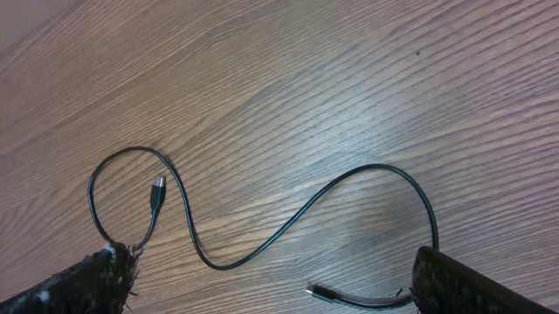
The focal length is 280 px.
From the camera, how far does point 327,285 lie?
297 millimetres

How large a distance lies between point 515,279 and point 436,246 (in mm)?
69

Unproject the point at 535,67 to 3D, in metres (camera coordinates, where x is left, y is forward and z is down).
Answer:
(-0.241, 0.262, -0.083)

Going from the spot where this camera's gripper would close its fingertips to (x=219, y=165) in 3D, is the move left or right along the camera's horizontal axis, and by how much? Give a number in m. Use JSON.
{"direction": "left", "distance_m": 0.069}

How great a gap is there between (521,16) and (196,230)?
0.407 m

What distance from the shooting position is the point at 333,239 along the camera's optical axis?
0.300 metres

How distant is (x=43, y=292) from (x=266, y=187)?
0.266 m

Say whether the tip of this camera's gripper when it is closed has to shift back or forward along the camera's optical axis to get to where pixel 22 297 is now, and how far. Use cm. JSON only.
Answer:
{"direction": "back", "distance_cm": 3.6}

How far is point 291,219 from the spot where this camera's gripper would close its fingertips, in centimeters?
22.0

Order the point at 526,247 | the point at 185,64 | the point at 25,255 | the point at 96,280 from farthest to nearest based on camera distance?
the point at 25,255 → the point at 185,64 → the point at 526,247 → the point at 96,280

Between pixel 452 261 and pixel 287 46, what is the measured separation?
0.977ft

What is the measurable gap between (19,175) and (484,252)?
0.617m

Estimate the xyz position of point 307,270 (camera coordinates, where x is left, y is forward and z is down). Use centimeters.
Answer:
(-3.3, 30.4, 12.4)

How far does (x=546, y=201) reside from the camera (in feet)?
0.828

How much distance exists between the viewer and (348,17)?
31.3 cm

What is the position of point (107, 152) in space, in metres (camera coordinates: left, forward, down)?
(0.233, 0.389, -0.005)

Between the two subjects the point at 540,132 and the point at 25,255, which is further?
the point at 25,255

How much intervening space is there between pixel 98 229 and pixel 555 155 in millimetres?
520

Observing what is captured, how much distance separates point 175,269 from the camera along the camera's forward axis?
346 mm

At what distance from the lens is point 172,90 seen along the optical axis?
1.208 ft

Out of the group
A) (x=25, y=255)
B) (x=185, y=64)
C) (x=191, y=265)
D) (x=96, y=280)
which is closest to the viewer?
(x=96, y=280)

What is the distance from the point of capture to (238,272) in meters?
0.325

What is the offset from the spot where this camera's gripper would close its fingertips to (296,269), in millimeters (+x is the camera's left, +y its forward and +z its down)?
(-21, 212, 88)

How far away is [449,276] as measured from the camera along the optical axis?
0.077m

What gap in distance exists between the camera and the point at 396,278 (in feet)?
0.918

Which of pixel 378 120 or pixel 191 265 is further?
pixel 191 265

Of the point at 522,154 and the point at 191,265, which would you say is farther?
the point at 191,265
